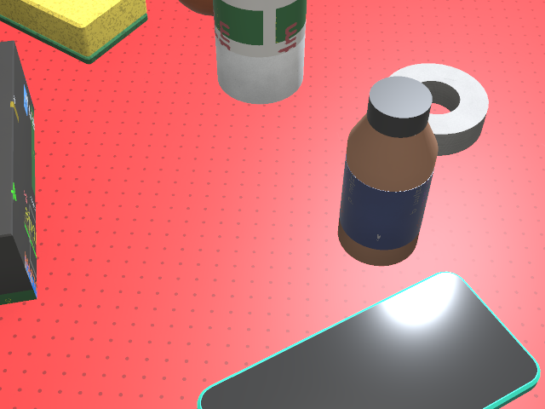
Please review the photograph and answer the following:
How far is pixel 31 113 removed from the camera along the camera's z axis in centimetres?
52.0

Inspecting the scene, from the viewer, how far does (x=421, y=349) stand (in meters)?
0.41

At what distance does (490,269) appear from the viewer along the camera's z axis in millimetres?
454

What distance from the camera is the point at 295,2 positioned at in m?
0.49

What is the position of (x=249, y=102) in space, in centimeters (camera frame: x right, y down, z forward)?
(-1.6, -6.9, 54.2)

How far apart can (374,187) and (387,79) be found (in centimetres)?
5.4

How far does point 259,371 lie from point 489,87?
27.1 cm

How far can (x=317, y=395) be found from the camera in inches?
15.47

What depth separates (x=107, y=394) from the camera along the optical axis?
0.40m

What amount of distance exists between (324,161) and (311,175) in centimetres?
1.5

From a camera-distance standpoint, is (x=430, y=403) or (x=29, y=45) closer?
(x=430, y=403)

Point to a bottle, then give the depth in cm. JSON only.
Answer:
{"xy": [387, 173], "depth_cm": 39.8}

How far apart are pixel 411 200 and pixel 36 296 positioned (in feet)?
0.68

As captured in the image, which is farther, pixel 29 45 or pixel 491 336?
pixel 29 45

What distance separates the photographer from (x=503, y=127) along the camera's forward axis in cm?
52.8

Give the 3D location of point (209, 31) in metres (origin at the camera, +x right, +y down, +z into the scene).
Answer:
(-0.047, -0.127, 0.593)

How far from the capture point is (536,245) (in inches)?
18.30
